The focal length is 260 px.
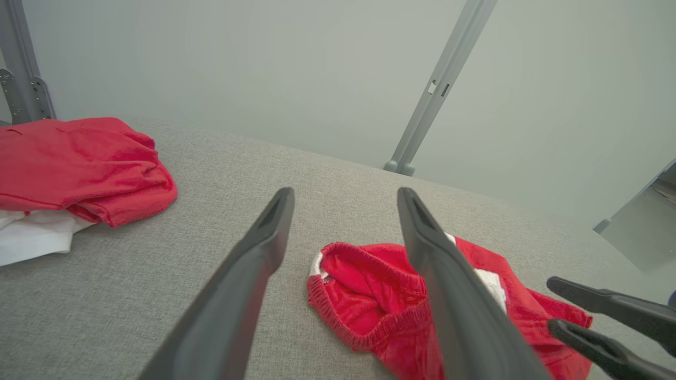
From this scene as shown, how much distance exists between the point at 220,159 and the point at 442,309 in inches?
13.90

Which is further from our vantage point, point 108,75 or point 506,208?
point 108,75

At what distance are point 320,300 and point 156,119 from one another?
0.406 m

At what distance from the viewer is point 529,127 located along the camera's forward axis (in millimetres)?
784

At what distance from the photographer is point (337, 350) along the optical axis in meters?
0.200

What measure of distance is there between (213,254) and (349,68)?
0.573 m

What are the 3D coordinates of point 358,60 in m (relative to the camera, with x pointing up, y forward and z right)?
(0.302, 0.651, 0.048)

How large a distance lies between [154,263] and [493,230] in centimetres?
44.5

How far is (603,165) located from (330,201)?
1.095 meters

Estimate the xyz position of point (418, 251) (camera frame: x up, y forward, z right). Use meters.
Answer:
(-0.023, 0.080, 0.025)

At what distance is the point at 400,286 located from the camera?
0.229 meters

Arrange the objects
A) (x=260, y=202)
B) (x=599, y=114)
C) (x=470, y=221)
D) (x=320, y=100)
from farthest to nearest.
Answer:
(x=599, y=114) > (x=320, y=100) > (x=470, y=221) > (x=260, y=202)

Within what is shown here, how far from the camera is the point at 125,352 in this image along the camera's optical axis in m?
0.161

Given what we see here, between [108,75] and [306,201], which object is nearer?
[306,201]

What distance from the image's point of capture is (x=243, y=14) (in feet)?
1.904

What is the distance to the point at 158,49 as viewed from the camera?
0.613 m

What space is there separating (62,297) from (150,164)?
0.446 ft

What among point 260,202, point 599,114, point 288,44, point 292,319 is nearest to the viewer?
point 292,319

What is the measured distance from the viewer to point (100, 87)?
654mm

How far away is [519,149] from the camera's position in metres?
0.827

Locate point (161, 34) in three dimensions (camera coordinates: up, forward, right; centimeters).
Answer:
(34.4, 59.4, -42.4)

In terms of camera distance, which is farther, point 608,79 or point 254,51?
point 608,79

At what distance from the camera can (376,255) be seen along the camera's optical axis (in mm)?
260
